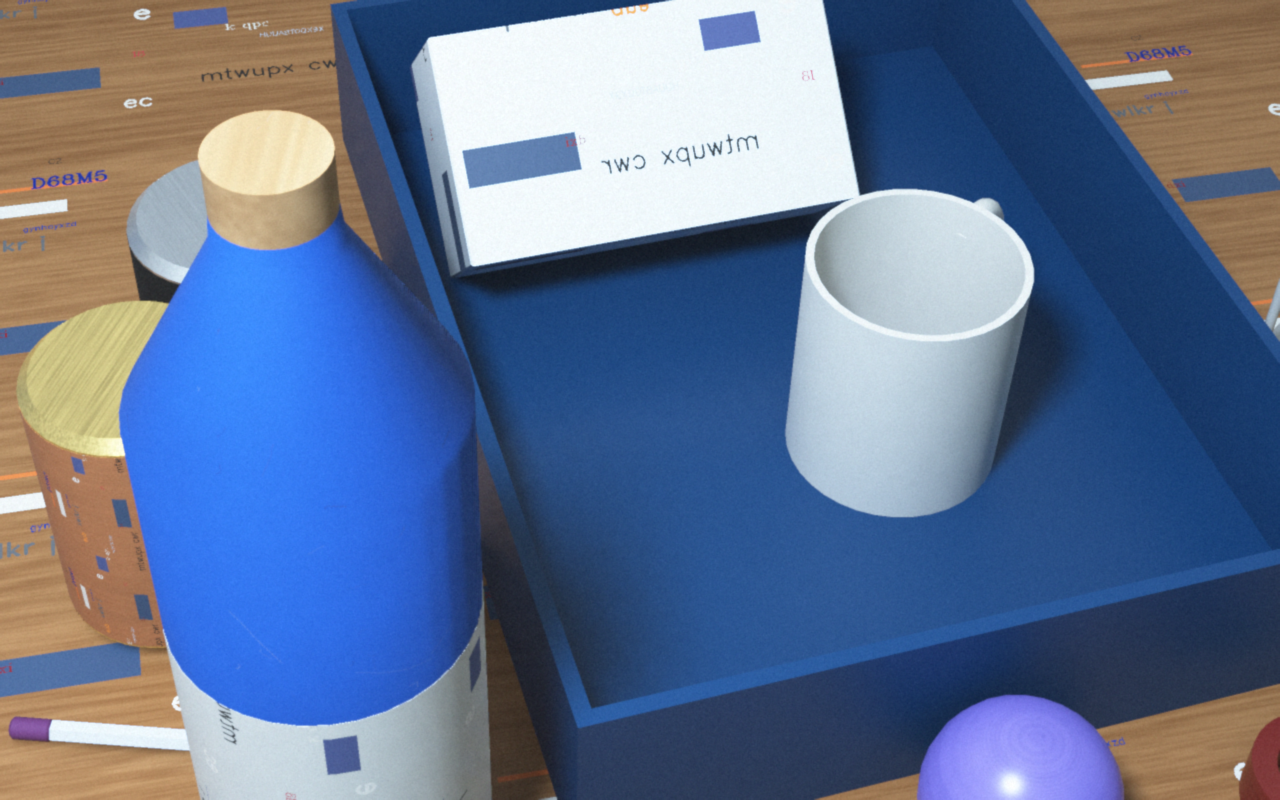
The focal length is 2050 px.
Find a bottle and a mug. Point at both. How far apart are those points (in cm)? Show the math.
Bottle: at (310, 497), depth: about 47.9 cm
Mug: at (896, 388), depth: about 74.7 cm
Difference across the image: about 17.3 cm
Depth difference = 74.7 - 47.9 = 26.8 cm
Straight-line distance = sqrt(difference across the image^2 + depth difference^2) = sqrt(17.3^2 + 26.8^2) = 31.9 cm
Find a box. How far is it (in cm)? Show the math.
Position in the image: (630, 128)
Edges: (428, 160), (838, 86)
Apparent size = sqrt((838 - 428)^2 + (160 - 86)^2) = 417 px
Actual size: about 17.4 cm
Depth = focal length * actual size / apparent size = 2050 * 17.4 / 417 = 85.5 cm
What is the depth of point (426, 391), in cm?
49.3
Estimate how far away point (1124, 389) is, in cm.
84.9
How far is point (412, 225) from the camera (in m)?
0.80
